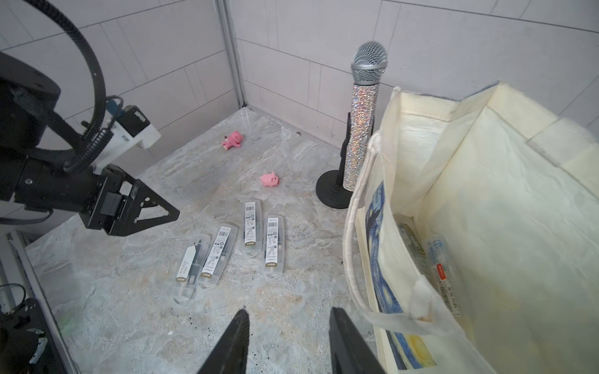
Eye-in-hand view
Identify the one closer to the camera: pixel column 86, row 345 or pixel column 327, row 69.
pixel column 86, row 345
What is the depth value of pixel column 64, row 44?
roughly 44.7cm
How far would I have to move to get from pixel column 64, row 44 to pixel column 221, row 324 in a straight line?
roughly 63.6cm
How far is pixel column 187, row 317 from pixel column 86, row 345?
roughly 17.8cm
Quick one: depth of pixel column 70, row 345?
roughly 37.6cm
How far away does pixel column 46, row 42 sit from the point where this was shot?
roughly 42.7cm
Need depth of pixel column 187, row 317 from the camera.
roughly 39.8cm
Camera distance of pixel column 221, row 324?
roughly 38.8cm
